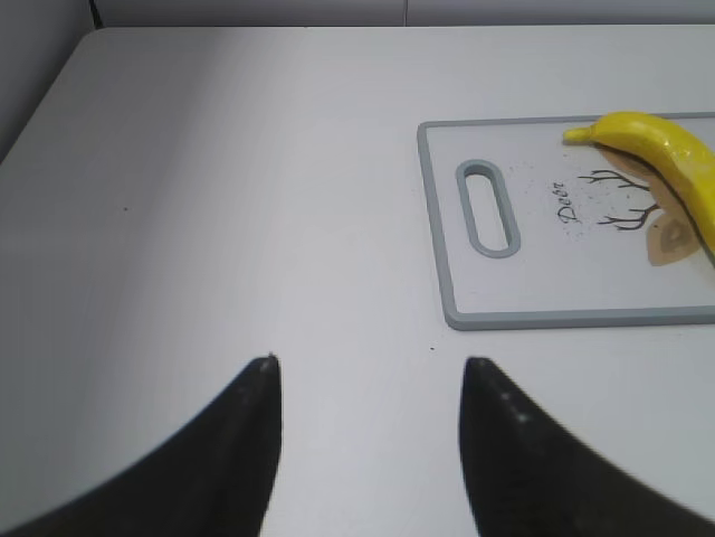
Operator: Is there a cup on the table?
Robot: No, there is no cup in view.
Operator: sideways offset the cutting board at pixel column 537, row 319 vs gripper
[meters] Round it.
Robot: 0.12 m to the right
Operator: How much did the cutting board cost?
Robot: The photo can't show what the cutting board cost.
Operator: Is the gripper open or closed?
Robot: It is open.
